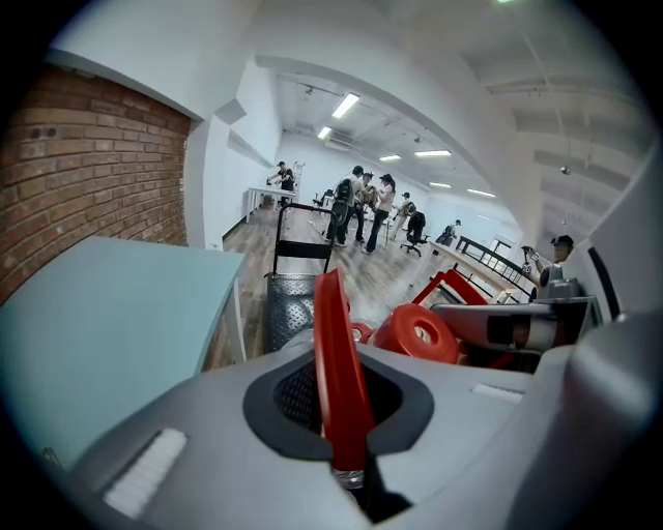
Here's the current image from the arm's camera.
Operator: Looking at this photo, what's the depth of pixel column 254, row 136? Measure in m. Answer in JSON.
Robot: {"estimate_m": 1.97}
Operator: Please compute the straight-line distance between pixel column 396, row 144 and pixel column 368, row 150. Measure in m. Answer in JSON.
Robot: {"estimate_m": 1.12}
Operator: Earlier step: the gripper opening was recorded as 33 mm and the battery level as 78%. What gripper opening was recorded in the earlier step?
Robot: The recorded gripper opening was 33 mm.
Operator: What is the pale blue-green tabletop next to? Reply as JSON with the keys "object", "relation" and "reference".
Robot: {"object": "pale blue-green tabletop", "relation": "next to", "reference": "brick wall"}
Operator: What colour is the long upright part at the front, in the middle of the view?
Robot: Red.
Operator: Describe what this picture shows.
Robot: A wide-angle view from a gripper camera shows a bright, white-walled room with a group of people standing in the background, tables, a cart with a black handle, and red and grey equipment up close.
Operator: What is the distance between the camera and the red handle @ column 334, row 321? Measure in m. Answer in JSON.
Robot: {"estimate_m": 0.08}
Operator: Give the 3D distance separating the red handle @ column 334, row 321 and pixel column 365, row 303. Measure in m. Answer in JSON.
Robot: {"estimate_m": 1.63}
